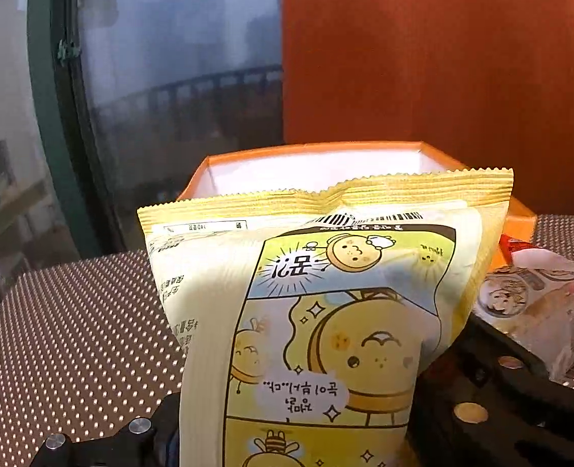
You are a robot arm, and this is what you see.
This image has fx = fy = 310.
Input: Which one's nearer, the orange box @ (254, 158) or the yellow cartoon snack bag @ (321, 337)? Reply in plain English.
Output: Of the yellow cartoon snack bag @ (321, 337) and the orange box @ (254, 158), the one nearer the lens is the yellow cartoon snack bag.
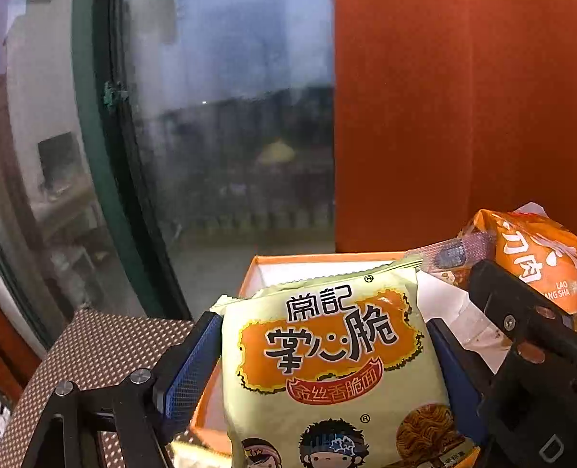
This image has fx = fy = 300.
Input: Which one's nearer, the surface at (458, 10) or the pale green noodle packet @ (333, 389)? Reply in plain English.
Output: Of the pale green noodle packet @ (333, 389) and the surface at (458, 10), the one nearer the lens is the pale green noodle packet @ (333, 389).
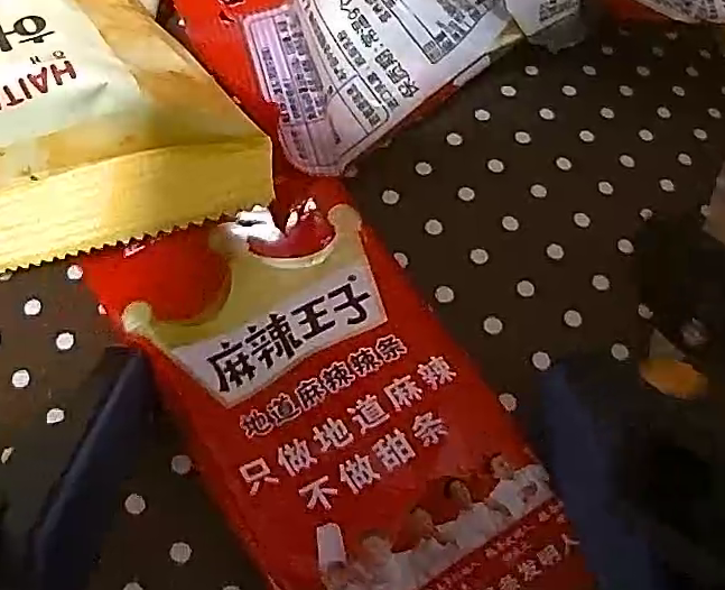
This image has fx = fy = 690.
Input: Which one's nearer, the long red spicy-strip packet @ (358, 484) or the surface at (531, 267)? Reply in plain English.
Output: Of the surface at (531, 267) and the long red spicy-strip packet @ (358, 484), the one nearer the lens is the long red spicy-strip packet @ (358, 484).
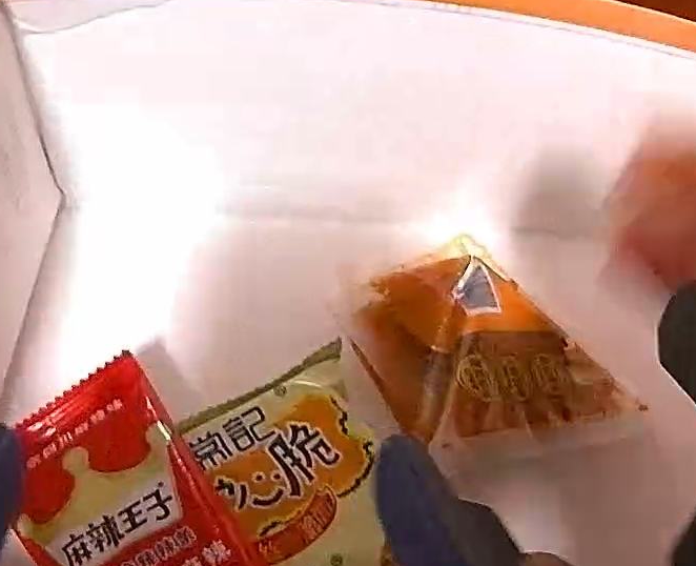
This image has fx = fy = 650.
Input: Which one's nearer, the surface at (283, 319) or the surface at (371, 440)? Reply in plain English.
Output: Of the surface at (371, 440) and the surface at (283, 319), the one nearer the lens is the surface at (371, 440).
